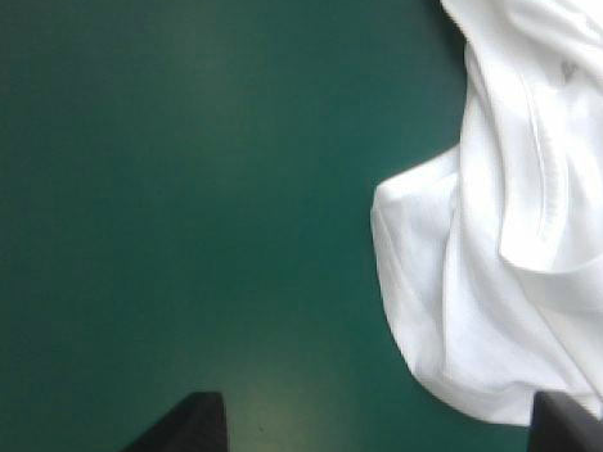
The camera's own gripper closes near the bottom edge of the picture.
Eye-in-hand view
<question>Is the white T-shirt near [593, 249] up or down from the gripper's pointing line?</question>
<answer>down</answer>
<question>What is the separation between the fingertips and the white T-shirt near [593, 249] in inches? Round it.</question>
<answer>8</answer>
